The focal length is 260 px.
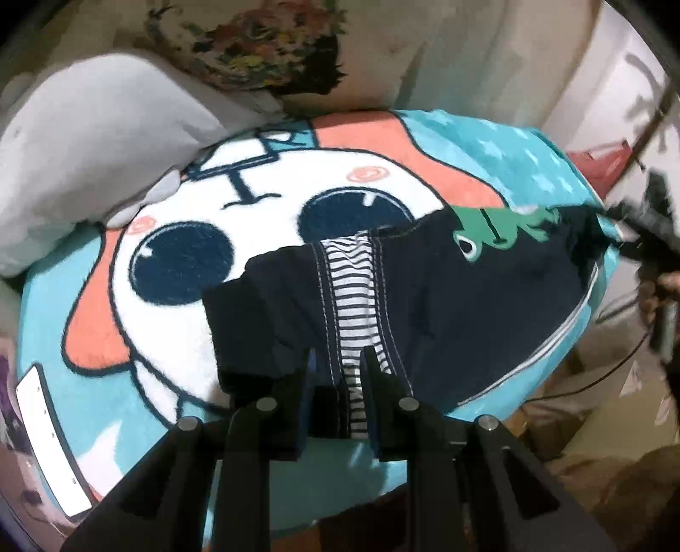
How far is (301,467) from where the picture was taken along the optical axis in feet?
0.439

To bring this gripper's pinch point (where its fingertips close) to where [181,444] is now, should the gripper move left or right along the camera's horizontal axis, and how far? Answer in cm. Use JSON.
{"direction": "left", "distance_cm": 4.4}

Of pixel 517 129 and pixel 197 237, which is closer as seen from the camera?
pixel 197 237

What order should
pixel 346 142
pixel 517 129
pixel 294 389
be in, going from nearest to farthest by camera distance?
1. pixel 294 389
2. pixel 346 142
3. pixel 517 129

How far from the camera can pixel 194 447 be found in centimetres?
5.5

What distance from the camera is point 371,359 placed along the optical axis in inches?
4.25

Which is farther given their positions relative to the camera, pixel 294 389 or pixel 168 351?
pixel 168 351

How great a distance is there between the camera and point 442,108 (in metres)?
0.355

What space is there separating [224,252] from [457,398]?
206 millimetres

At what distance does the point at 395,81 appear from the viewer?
0.864ft

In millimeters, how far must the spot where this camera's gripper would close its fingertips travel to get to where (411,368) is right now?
61

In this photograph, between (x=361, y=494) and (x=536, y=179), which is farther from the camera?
(x=536, y=179)

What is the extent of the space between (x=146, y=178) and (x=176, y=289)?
12.7cm

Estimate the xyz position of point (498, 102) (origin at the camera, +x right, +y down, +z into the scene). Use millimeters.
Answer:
(334, -377, 358)

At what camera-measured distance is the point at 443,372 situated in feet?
0.528

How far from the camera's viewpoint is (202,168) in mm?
231

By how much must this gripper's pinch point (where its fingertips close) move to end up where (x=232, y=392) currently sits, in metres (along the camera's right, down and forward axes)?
(-0.065, 0.032, 0.014)

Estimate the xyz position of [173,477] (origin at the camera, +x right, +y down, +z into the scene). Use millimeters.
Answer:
(-41, 48, 43)

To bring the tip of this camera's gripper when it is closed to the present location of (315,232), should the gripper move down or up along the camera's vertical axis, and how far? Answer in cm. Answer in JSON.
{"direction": "up", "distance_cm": 7.8}

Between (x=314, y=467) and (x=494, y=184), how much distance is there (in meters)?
0.361

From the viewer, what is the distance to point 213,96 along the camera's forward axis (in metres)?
0.193

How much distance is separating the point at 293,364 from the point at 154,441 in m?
0.121

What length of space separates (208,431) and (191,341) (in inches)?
4.47

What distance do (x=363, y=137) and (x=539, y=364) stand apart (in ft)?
1.000

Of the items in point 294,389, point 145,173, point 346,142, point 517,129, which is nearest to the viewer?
point 294,389

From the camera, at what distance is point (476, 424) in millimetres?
64

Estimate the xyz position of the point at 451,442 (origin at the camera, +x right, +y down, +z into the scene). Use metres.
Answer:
(0.034, 0.046, 0.061)
